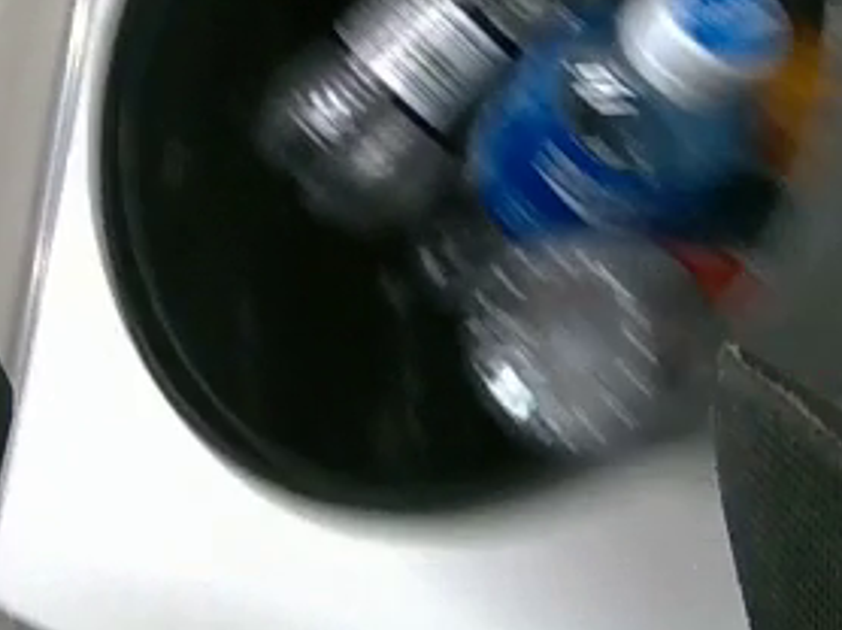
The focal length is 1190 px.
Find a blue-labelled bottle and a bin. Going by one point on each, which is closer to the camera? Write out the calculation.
Blue-labelled bottle: pixel (619, 125), depth ≈ 32.1 cm
Bin: pixel (295, 343), depth ≈ 38.9 cm
Comparison: 32.1 < 38.9
Closer to the camera: blue-labelled bottle
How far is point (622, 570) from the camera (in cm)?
53.8
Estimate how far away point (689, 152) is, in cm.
32.0
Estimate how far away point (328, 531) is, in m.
0.641
